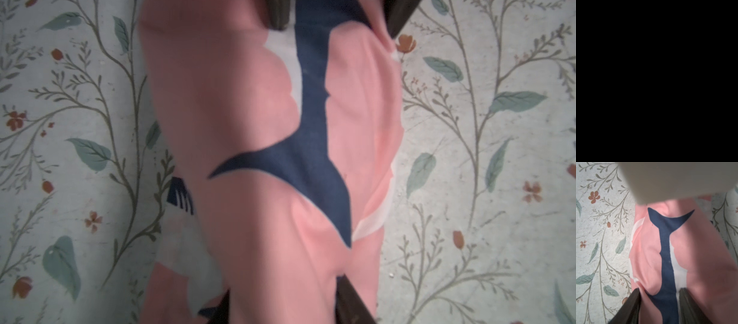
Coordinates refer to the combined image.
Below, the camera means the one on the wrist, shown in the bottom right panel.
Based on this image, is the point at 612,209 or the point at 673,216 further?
the point at 612,209

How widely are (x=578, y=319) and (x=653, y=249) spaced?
15.5cm

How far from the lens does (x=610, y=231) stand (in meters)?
0.148

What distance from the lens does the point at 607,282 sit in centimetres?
14.2

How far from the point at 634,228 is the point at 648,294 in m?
0.074

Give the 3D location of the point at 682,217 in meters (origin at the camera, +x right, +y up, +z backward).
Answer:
(0.023, 0.022, -0.081)

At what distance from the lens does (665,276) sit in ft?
0.285

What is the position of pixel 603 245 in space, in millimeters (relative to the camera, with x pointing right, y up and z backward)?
(-83, -3, -147)

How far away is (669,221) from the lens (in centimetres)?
8.1

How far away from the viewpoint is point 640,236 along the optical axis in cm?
9.6

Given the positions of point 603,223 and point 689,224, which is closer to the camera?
point 689,224

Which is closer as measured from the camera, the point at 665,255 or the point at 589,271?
the point at 665,255

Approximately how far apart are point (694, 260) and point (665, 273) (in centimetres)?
2.9

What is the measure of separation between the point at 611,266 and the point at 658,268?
0.297 ft

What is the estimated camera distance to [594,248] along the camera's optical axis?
0.147 metres

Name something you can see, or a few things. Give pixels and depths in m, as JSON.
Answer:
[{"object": "shorts", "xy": [697, 251], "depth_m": 0.086}]

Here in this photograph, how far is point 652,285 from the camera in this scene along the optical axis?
8.8cm

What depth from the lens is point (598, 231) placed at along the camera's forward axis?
149 mm
